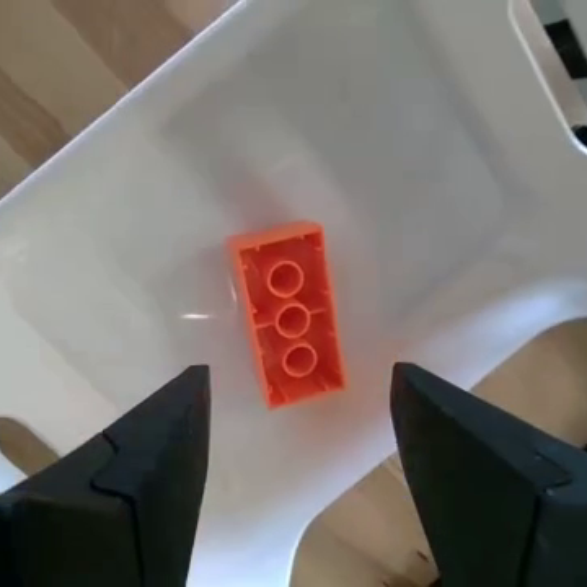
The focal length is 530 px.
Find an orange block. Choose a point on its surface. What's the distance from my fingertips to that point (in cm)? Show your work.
Where the fingertips would meet: at (308, 384), depth ~ 10.9 cm
Orange block: at (281, 266), depth ~ 18.9 cm
Forward = object depth - fingertip depth = 18.9 - 10.9 = 8.0 cm
Right of the fingertips ~ -0.2 cm
Down from the fingertips ~ -2.8 cm
Total distance = sqrt(forward**2 + right**2 + down**2) = sqrt(8.0**2 + (-0.2)**2 + (-2.8)**2) = 8.5 cm
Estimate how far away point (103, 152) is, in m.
0.187
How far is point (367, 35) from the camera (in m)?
0.194
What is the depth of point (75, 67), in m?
0.182
